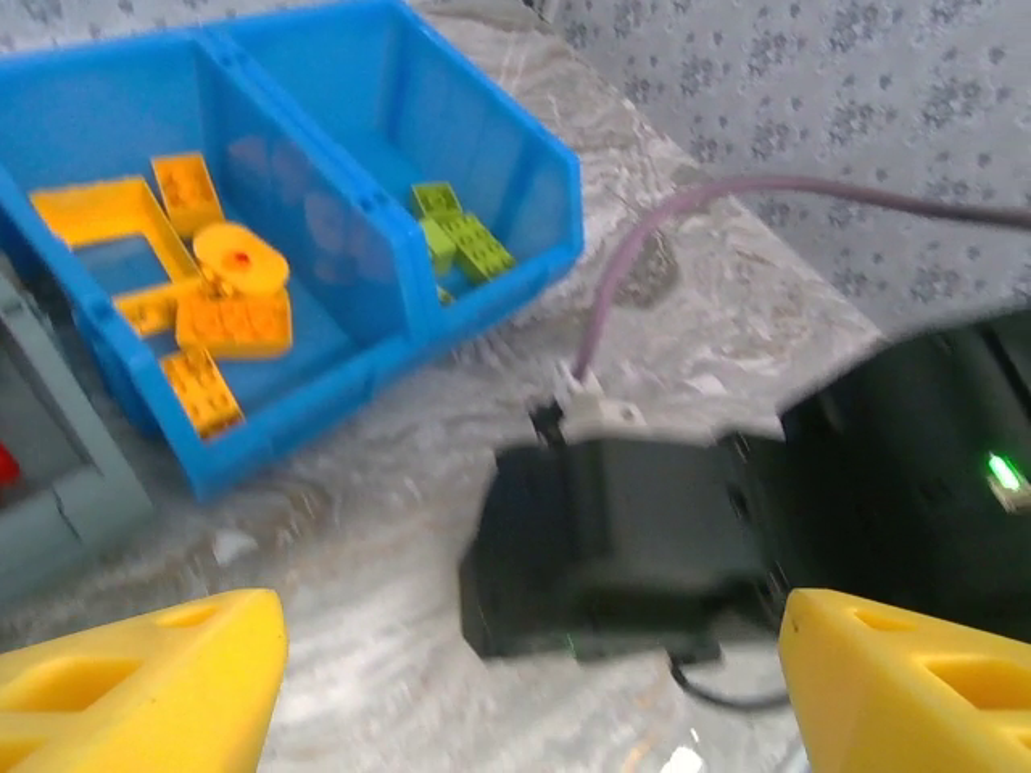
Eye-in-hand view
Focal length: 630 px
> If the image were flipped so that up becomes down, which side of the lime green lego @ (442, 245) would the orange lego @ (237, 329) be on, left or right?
left
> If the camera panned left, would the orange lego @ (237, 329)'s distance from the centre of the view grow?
no
